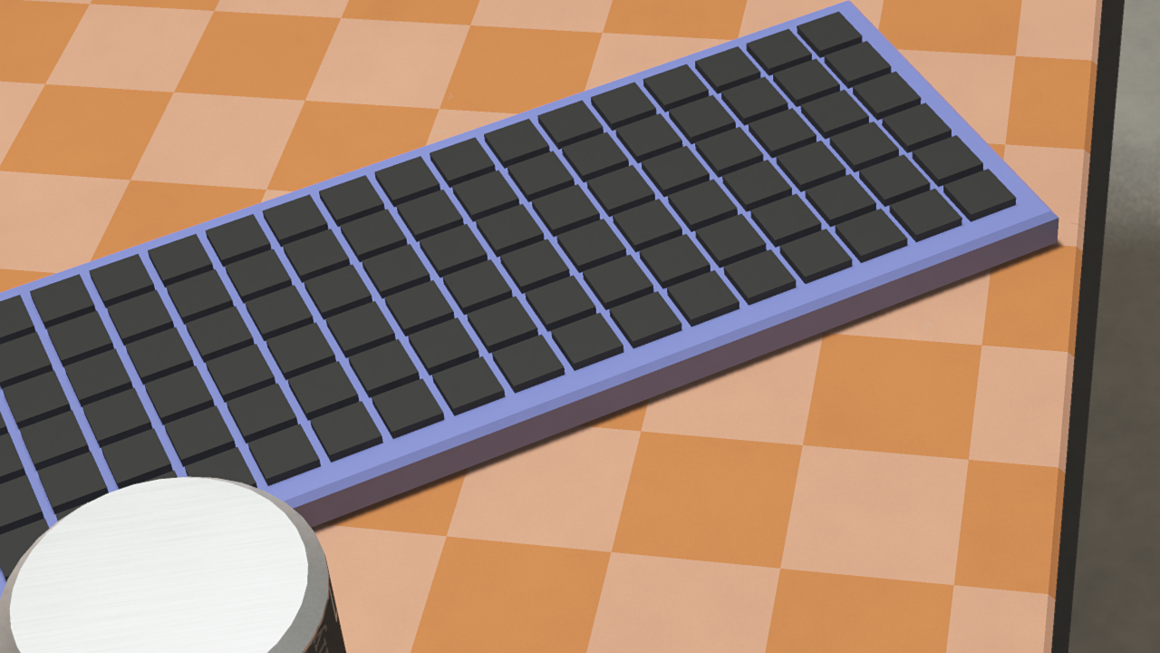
Find the distance between the keyboard located at <504, 281> and the camera. Answer in cm.
76.3 cm

Please determine whether the surface at <28, 507> is closer to the camera than the surface at <975, 121>.
yes

The surface at <12, 491> — depth? Answer in cm.
71.4 cm

how far away is the keyboard located at <504, 281> from the surface at <28, 507>
Answer in cm.
15.6 cm

Can you tell how far the surface at <789, 154> is from the camera? Answer in cm.
79.6 cm

